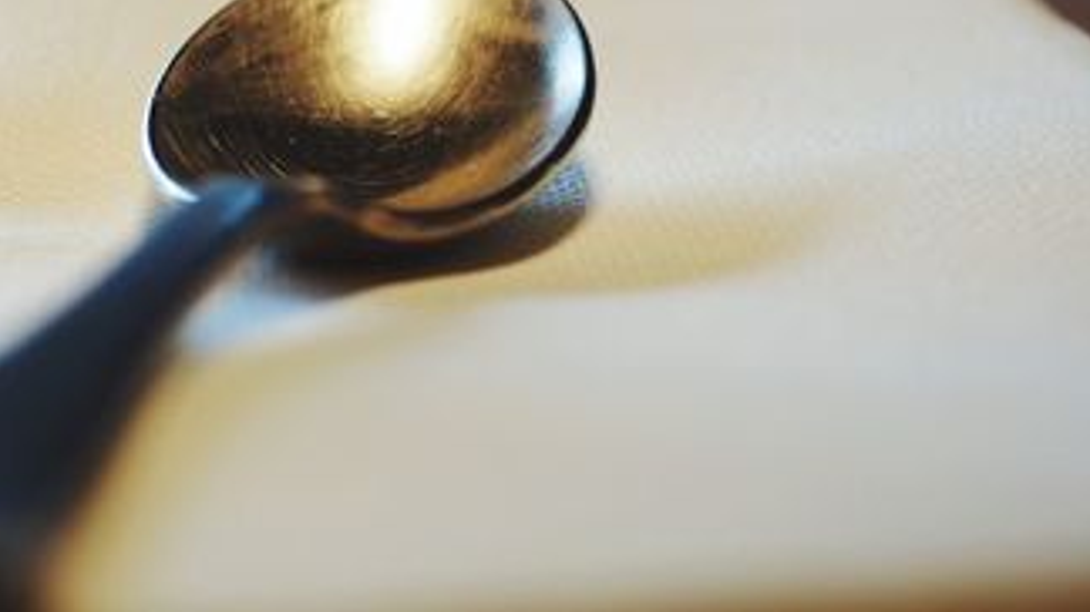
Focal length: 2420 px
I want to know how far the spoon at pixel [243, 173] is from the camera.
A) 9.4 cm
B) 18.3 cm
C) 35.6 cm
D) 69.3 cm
B) 18.3 cm
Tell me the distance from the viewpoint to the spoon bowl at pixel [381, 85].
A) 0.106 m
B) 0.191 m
B) 0.191 m
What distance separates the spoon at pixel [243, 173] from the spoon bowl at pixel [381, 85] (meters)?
0.015 m.
